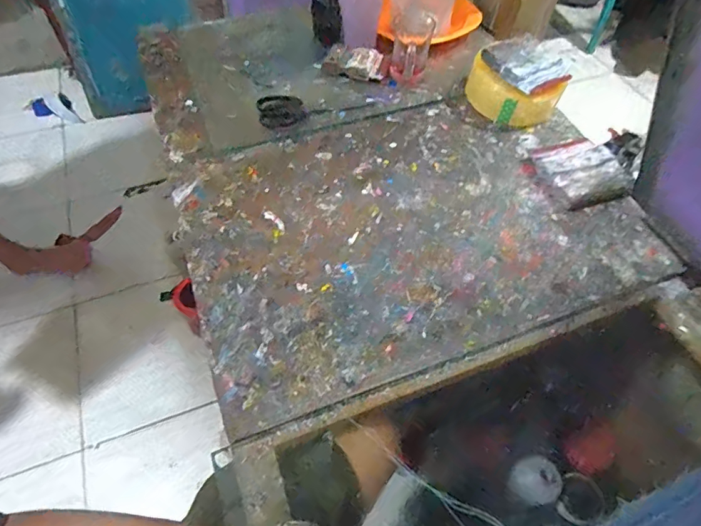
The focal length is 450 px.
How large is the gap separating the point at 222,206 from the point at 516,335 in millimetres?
416

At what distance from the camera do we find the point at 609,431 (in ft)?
2.696

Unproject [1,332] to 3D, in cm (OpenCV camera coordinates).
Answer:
(-88.1, 17.6, 113.3)

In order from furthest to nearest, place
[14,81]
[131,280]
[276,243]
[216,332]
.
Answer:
[14,81] > [131,280] > [276,243] > [216,332]

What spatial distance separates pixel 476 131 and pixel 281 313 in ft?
1.429

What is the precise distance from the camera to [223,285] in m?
0.547

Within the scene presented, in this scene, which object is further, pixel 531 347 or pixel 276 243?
pixel 276 243

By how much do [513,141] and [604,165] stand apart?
13.4 centimetres

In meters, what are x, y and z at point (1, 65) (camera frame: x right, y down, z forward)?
(-1.293, -0.731, 1.661)

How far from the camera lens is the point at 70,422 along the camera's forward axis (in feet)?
3.346

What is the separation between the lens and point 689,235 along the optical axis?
49.6 centimetres

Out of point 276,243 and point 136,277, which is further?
point 136,277

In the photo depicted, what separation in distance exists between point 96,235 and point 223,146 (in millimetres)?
887

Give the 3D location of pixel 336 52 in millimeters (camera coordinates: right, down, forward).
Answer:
(-25, -367, 782)

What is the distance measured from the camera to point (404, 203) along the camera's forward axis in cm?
63.4

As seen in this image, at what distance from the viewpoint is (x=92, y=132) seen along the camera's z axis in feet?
5.088

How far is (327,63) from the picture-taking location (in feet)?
2.549

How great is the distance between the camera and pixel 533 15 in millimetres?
885

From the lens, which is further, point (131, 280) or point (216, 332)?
point (131, 280)

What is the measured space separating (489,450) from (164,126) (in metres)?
0.806

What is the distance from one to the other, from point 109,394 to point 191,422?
0.208 metres

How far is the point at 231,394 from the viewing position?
0.478 meters

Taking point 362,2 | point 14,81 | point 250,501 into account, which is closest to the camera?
point 250,501
